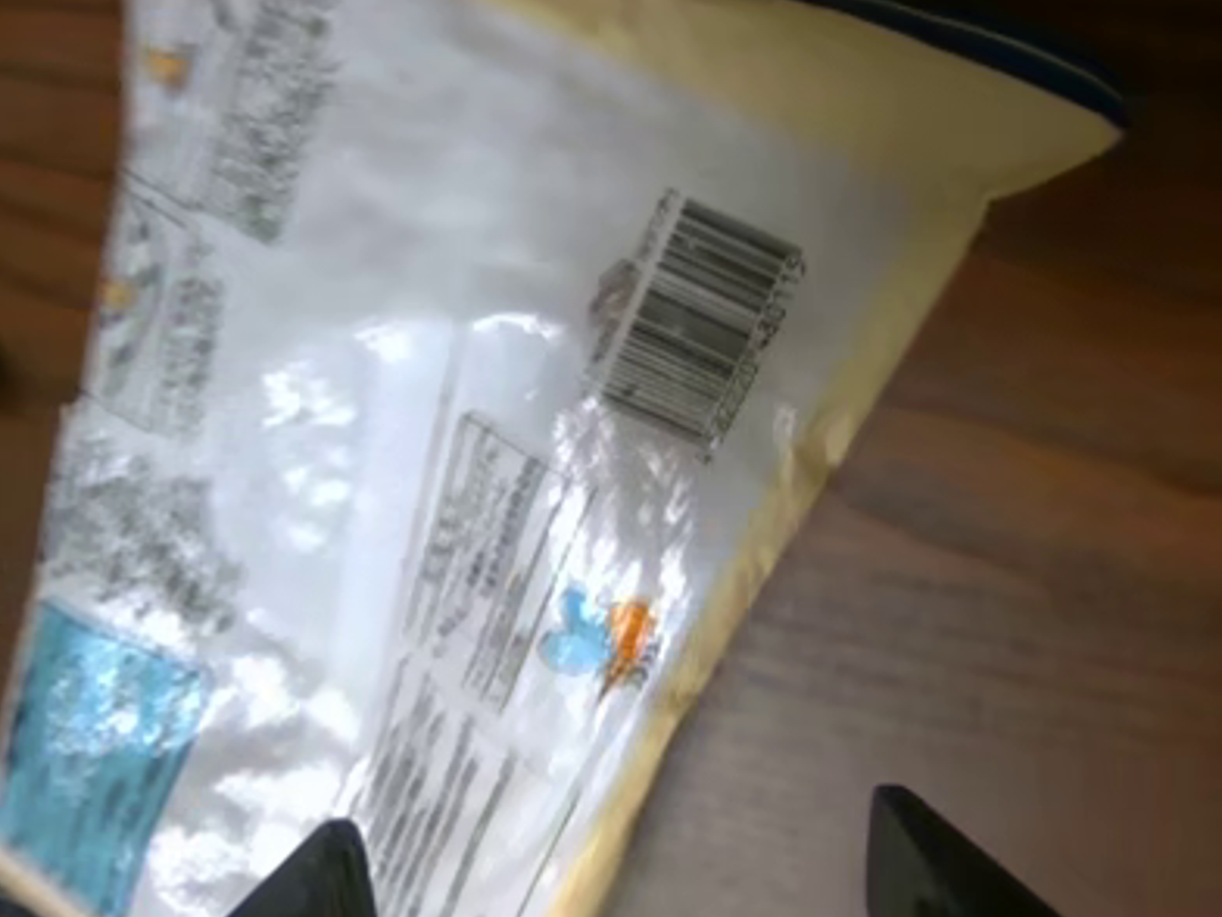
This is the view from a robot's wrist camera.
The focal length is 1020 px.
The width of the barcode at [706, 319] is 0.8 in.
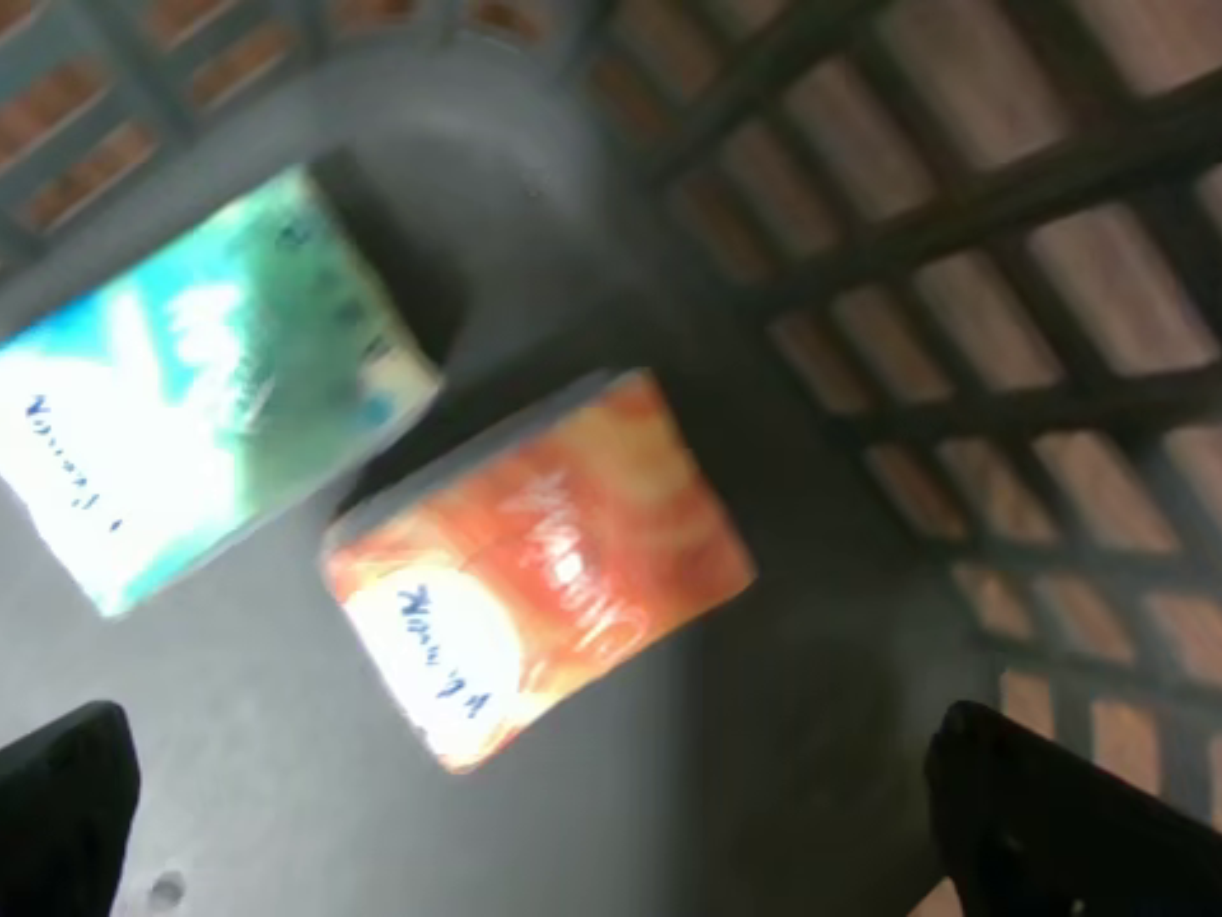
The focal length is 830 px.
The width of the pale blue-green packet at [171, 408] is 1.9 in.
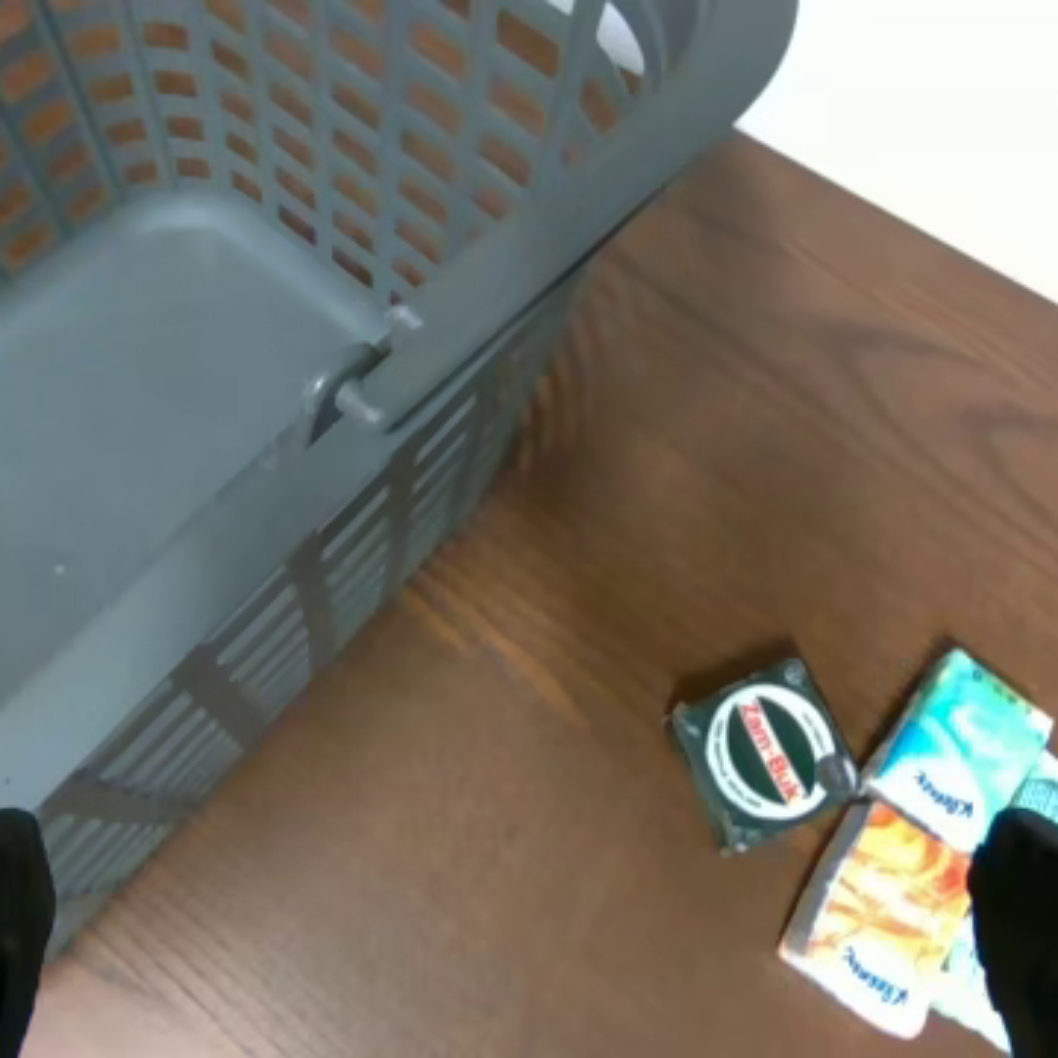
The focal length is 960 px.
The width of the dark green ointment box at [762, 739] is 2.6 in.
